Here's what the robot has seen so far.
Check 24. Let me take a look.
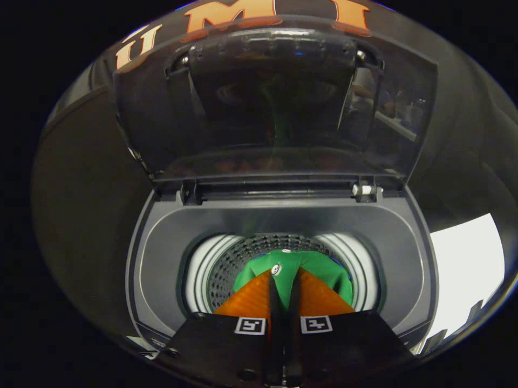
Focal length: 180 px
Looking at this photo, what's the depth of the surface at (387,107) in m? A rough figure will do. 0.14 m
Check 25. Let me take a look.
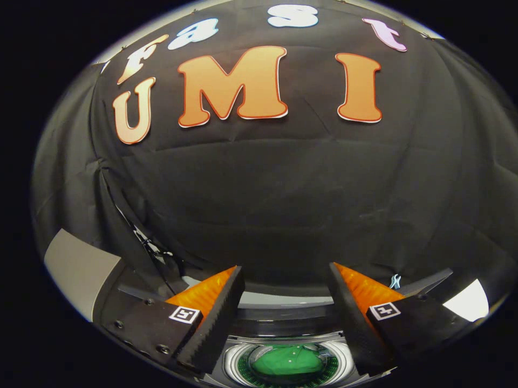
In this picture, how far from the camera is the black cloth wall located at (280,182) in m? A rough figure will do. 0.63 m
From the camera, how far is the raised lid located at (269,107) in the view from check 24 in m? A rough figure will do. 0.17 m
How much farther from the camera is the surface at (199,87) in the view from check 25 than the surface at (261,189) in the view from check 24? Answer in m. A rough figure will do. 0.25 m
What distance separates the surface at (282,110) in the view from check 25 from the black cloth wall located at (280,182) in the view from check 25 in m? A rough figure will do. 0.29 m
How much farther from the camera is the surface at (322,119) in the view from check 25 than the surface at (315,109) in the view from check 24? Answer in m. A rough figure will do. 0.34 m
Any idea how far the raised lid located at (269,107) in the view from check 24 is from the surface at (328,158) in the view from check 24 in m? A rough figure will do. 0.10 m
